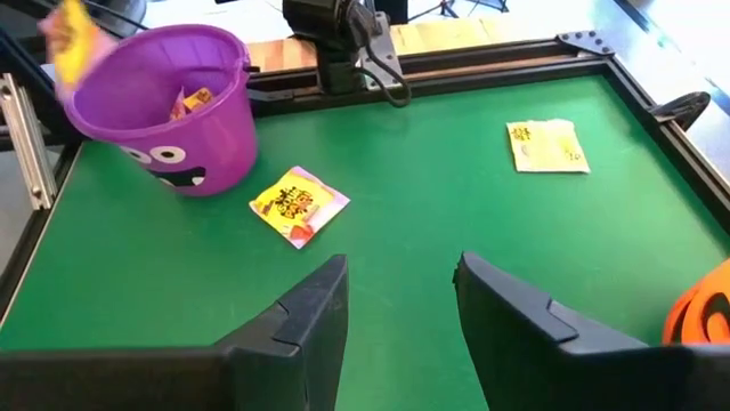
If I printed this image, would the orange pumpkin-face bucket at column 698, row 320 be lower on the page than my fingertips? Yes.
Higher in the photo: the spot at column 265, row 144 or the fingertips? The spot at column 265, row 144.
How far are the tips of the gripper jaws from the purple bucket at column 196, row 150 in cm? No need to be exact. Roughly 30 cm.
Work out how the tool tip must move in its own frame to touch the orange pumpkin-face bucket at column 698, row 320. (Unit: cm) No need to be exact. 21 cm to the right, then 11 cm down, then 11 cm forward.
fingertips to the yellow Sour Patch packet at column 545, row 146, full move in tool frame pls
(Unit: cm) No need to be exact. 20 cm to the right, then 3 cm down, then 34 cm forward.
